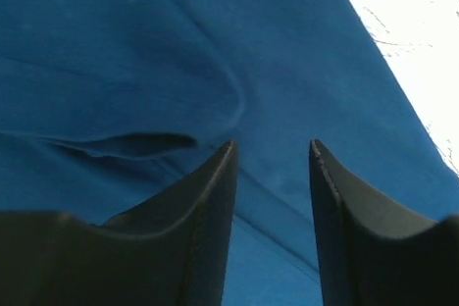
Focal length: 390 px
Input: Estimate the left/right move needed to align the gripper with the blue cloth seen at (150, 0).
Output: left by 0.047 m
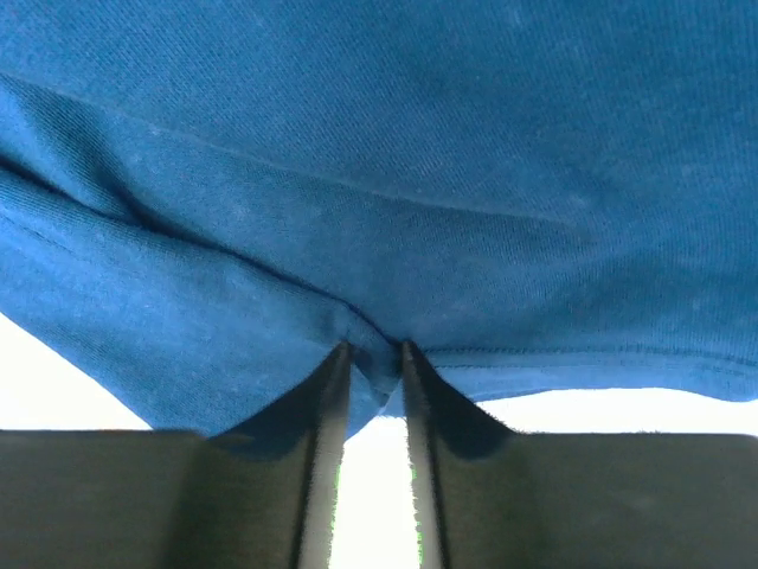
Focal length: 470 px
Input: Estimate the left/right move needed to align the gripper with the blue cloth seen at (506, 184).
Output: right by 0.026 m
